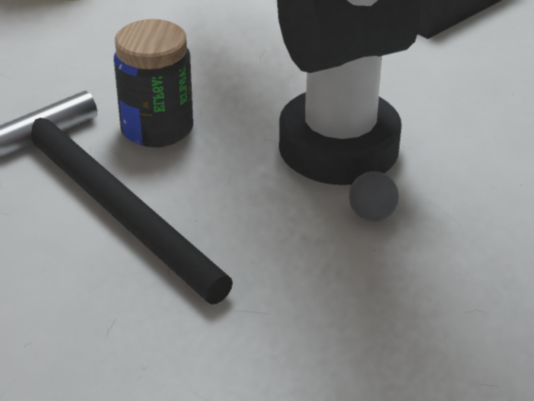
**Length of the straight line joining the ball located at (374, 196) and point (311, 151)? [centimeters] A rough figure will do.**
about 8 cm

**Tell me how far into the scene point (28, 126) sits, measured from the camera. [centimeters] A rough figure will do.**
about 91 cm

**Camera-to-ball located at (374, 196) range? [centimeters] A rough figure will do.**
about 83 cm

**i need the depth for the jar located at (153, 83)
[centimeters] A rough figure will do.**
about 88 cm

**Camera-to-hammer located at (112, 190) range? [centimeters] A rough figure will do.**
about 84 cm

**So how far away from us is point (355, 10) in this picture? [centimeters] A rough figure will do.**
about 80 cm

**Tell me how far into the scene point (231, 273) sits, measured from the camera. [centimeters] A rough figure will do.**
about 81 cm

